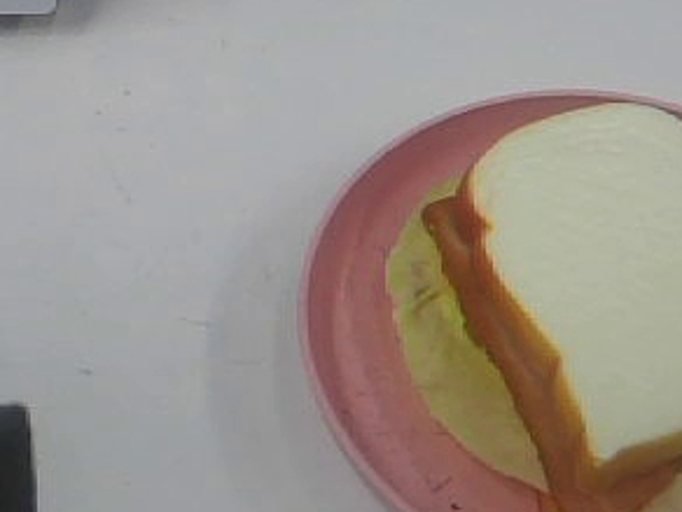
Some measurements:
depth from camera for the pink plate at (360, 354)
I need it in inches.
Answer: The depth is 16.4 in.
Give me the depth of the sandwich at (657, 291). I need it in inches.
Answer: I'd estimate 14.7 in.
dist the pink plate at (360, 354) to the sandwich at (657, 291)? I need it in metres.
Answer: Approximately 0.106 m.
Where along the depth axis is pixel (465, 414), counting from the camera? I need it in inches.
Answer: 15.2 in.
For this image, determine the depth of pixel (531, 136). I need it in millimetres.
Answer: Approximately 419 mm.
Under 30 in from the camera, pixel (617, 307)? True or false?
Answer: true
